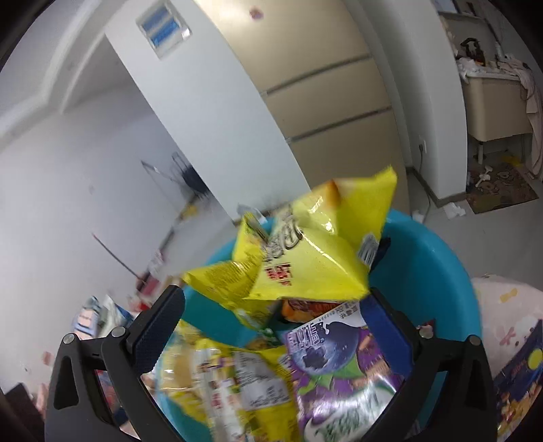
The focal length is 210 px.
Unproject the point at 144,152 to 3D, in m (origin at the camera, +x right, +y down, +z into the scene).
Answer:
(-1.768, -1.045, 2.397)

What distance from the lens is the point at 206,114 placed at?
1.309 m

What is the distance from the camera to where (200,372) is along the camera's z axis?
0.415 feet

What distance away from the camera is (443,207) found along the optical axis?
99.5 cm

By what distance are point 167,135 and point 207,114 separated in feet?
6.463

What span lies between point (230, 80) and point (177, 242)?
1.942 meters

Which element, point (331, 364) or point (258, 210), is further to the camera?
point (258, 210)

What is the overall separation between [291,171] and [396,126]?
92.4 centimetres

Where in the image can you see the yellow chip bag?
[305, 258]

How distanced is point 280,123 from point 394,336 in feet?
3.033

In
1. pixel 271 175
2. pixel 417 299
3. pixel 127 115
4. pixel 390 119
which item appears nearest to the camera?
pixel 417 299

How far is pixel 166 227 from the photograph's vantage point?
2.633 metres

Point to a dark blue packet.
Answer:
[516,380]

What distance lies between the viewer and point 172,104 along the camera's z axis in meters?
1.265

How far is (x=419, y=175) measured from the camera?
1.204m

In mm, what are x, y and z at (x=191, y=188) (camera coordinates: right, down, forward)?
(-1197, -583, 2977)

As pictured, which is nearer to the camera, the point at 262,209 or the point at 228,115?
the point at 228,115

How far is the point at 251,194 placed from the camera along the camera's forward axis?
5.823 feet

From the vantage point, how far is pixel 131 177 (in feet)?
7.199
